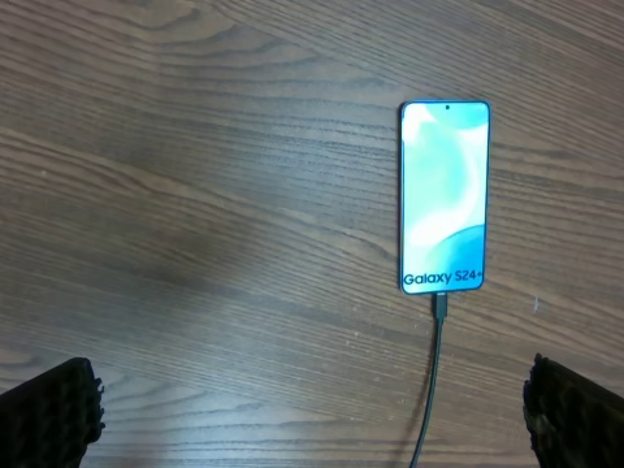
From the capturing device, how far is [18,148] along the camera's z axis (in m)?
0.293

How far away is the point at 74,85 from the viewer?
0.293 m

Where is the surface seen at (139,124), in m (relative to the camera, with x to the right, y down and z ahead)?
(-0.126, -0.080, 0.305)

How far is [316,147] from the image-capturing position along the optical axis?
1.086 feet

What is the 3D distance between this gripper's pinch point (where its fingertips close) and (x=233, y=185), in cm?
24.7

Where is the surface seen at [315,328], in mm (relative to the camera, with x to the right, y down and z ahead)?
(2, 79, 356)

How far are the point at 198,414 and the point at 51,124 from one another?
25.3 cm

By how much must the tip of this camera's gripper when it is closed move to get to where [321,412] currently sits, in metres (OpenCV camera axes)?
(0.012, 0.123, 0.275)

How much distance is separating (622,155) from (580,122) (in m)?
0.053

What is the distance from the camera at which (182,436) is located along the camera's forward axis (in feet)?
1.153

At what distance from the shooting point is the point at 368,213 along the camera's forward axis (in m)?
0.348

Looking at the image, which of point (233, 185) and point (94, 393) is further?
point (233, 185)

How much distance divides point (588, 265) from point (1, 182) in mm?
493

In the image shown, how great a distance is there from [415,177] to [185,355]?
23.5cm

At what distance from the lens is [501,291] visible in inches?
15.05

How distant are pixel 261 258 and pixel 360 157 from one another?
0.112m

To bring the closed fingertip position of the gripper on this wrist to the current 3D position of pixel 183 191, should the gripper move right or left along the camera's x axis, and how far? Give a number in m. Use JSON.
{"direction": "left", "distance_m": 0.094}

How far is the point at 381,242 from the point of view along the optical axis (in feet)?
1.161

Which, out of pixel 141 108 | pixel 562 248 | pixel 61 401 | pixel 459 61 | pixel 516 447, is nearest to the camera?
pixel 61 401

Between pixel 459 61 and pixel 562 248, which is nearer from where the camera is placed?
pixel 459 61

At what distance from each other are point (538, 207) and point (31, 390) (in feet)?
1.293

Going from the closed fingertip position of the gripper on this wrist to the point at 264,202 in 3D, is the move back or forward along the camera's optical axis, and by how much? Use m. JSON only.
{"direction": "forward", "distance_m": 0.235}

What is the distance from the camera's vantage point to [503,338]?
0.391 m

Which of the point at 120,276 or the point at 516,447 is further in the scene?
the point at 516,447

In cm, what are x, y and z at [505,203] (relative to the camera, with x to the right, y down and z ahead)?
(16.7, -2.6, 36.9)

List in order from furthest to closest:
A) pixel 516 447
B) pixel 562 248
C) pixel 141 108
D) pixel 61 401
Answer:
pixel 516 447
pixel 562 248
pixel 141 108
pixel 61 401

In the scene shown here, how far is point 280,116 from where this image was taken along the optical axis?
1.056ft
